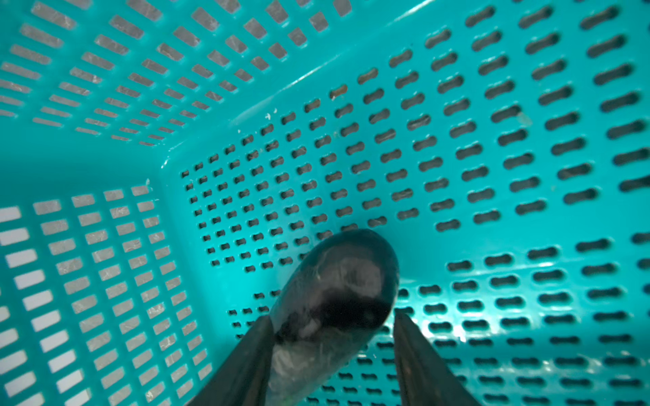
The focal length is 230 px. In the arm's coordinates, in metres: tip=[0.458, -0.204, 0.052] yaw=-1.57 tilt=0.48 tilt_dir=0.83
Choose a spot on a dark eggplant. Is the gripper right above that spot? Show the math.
Dark eggplant: pixel (335, 302)
Where the gripper would land: (327, 331)
Gap right in the image ≈ 0.003 m
Gap up in the image ≈ 0.013 m
Image right, in the arm's axes = (cos(yaw), sin(yaw)) = (cos(-1.57), sin(-1.57)) = (0.001, -1.000)
Image up, in the arm's axes = (-sin(yaw), cos(yaw)) = (1.000, 0.001)
Move = gap right × image right + gap up × image up = 0.003 × (0.001, -1.000) + 0.013 × (1.000, 0.001) = (0.013, -0.003) m
Target = tip + move = (0.458, -0.204) + (0.013, -0.003) = (0.471, -0.207) m
Length of the move = √(0.013² + (-0.003)²) = 0.013 m
Lined up (within 0.02 m)? 0.013 < 0.02, so yes
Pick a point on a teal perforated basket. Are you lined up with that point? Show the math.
Teal perforated basket: pixel (211, 133)
Where the gripper would land: (327, 331)
Gap right in the image ≈ -0.093 m
Gap up in the image ≈ 0.082 m
Image right, in the arm's axes = (cos(yaw), sin(yaw)) = (cos(-1.57), sin(-1.57)) = (0.001, -1.000)
Image up, in the arm's axes = (-sin(yaw), cos(yaw)) = (1.000, 0.001)
Move = gap right × image right + gap up × image up = -0.093 × (0.001, -1.000) + 0.082 × (1.000, 0.001) = (0.082, 0.093) m
Target = tip + move = (0.458, -0.204) + (0.082, 0.093) = (0.540, -0.111) m
Length of the move = √(0.082² + 0.093²) = 0.124 m
Lined up (within 0.02 m)? 0.124 ≥ 0.02, so no
